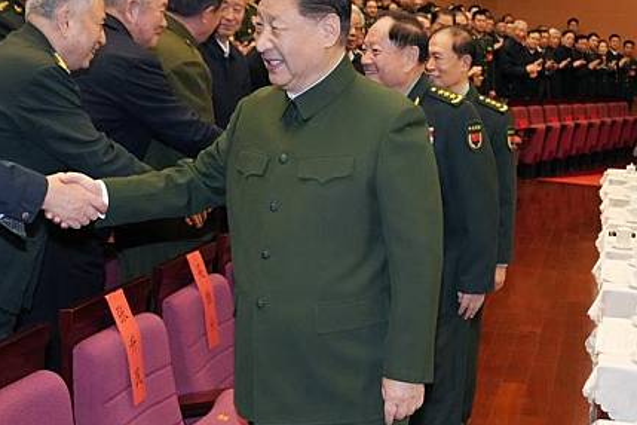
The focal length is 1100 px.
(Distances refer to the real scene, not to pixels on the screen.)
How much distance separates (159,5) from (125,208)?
49.9 inches

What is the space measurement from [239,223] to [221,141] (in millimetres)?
311

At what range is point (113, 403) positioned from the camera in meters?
2.75

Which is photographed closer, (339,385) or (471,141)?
(339,385)

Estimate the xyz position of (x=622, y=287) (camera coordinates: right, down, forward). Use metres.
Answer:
(1.27, 0.31, 4.70)

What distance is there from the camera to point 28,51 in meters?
3.10

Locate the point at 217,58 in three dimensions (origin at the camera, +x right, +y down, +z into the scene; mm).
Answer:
(-443, -674, 4799)

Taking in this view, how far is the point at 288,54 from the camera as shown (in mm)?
2417

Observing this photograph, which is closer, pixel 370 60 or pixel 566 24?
pixel 370 60

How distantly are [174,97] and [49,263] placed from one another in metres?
0.75

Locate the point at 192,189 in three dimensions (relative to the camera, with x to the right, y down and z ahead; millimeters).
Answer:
(-326, -59, 2834)

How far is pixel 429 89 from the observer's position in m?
3.83

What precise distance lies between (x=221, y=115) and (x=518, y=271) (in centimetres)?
420

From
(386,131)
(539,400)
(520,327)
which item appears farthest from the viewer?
(520,327)

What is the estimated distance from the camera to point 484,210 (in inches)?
148

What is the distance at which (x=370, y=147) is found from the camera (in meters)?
2.39

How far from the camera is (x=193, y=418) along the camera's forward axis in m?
3.24

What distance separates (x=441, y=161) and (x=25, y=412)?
190 cm

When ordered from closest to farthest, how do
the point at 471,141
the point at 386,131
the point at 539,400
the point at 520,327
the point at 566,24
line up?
1. the point at 386,131
2. the point at 471,141
3. the point at 539,400
4. the point at 520,327
5. the point at 566,24

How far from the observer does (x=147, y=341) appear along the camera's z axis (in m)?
2.94

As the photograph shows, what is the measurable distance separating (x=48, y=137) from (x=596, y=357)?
204cm

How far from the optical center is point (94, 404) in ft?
8.86

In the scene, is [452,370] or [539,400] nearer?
[452,370]
